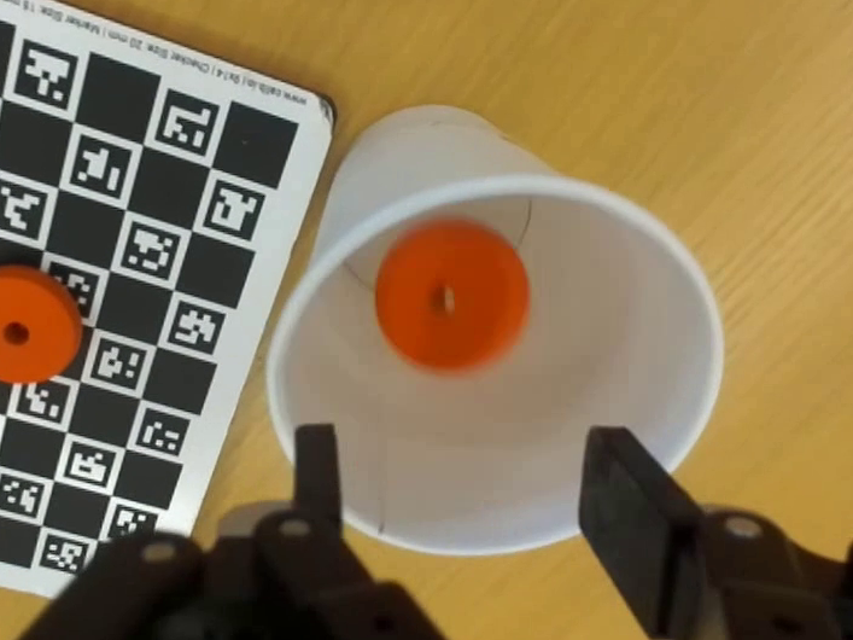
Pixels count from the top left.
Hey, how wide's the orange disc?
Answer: ~37 mm
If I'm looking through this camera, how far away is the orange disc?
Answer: ~220 mm
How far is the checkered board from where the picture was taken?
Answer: ~267 mm
